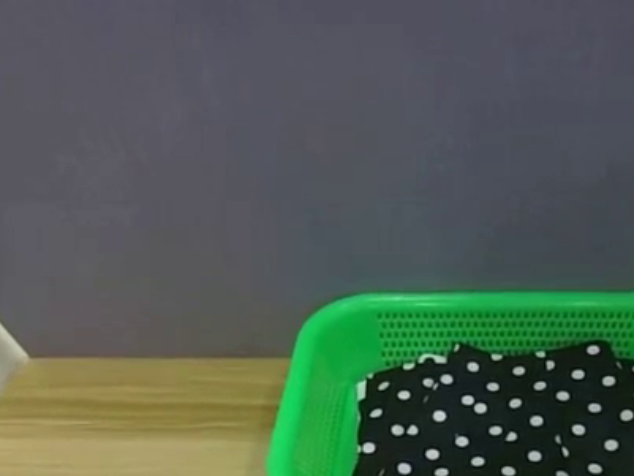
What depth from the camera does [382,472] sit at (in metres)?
0.57

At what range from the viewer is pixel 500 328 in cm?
67.4

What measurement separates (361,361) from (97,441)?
0.833ft

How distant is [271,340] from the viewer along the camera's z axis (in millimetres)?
773

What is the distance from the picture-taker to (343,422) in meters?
0.66

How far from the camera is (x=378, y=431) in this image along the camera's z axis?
61.2 cm

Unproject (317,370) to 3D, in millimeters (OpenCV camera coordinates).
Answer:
(0, 130, 647)

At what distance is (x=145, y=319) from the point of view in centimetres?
76.4

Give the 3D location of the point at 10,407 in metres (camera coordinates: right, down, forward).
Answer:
(-0.292, 0.186, 0.755)

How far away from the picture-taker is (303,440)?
1.924 ft

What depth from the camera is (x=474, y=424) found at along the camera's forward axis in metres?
0.60

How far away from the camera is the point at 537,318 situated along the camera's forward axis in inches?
26.14

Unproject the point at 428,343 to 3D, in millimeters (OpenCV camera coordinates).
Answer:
(106, 111, 689)
